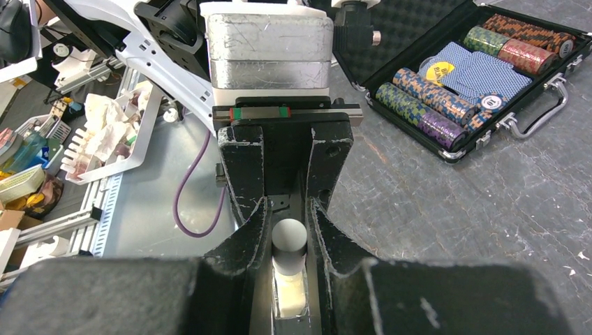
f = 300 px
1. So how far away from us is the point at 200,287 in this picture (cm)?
Close to 3.7 cm.
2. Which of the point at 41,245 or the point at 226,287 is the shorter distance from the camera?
It's the point at 226,287.
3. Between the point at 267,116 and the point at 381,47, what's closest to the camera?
I'd say the point at 267,116.
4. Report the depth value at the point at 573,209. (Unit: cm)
The point at 573,209 sits about 39.2 cm away.
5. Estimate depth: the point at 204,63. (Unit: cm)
24.0 cm.
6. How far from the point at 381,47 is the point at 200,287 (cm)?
Straight line: 61.4 cm.
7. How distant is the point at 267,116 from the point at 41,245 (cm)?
Best guess: 88.9 cm.
